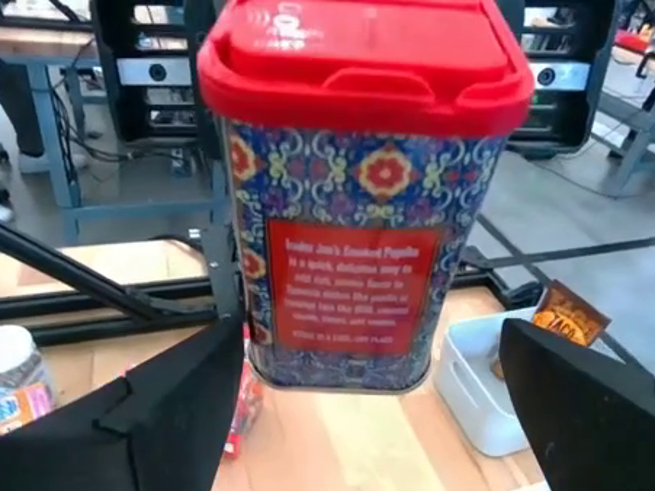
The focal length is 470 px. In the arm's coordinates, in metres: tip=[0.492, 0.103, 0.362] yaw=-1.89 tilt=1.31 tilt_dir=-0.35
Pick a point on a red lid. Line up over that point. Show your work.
Red lid: at (388, 66)
Going straight down, the gripper lands at: (379, 338)
Gap right in the picture ≈ -0.011 m
Gap up in the picture ≈ -0.012 m, after correcting for the viewing angle (in raw pixels, the point is above the landing spot)
Picture right, in the arm's axes = (cos(yaw), sin(yaw)) = (cos(-1.89), sin(-1.89)) = (-0.314, -0.949)
Picture up, in the arm's axes = (-sin(yaw), cos(yaw)) = (0.949, -0.314)
Move = gap right × picture right + gap up × picture up = -0.011 × (-0.314, -0.949) + (-0.012) × (0.949, -0.314) = (-0.008, 0.014) m
New position = tip + move = (0.492, 0.103) + (-0.008, 0.014) = (0.484, 0.117) m
Distance to move = √((-0.008)² + 0.014²) = 0.016 m
Lined up before the move (within 0.02 m)? 0.016 < 0.02, so yes
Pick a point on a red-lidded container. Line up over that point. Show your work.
Red-lidded container: at (369, 93)
Going straight down, the gripper lands at: (379, 338)
Gap right in the picture ≈ -0.013 m
Gap up in the picture ≈ -0.016 m, after correcting for the viewing angle (in raw pixels, the point is above the landing spot)
Picture right, in the arm's axes = (cos(yaw), sin(yaw)) = (cos(-1.89), sin(-1.89)) = (-0.314, -0.949)
Picture up, in the arm's axes = (-sin(yaw), cos(yaw)) = (0.949, -0.314)
Move = gap right × picture right + gap up × picture up = -0.013 × (-0.314, -0.949) + (-0.016) × (0.949, -0.314) = (-0.011, 0.017) m
New position = tip + move = (0.492, 0.103) + (-0.011, 0.017) = (0.481, 0.120) m
Distance to move = √((-0.011)² + 0.017²) = 0.02025 m
Lined up before the move (within 0.02 m)? 0.02025 ≥ 0.02, so no
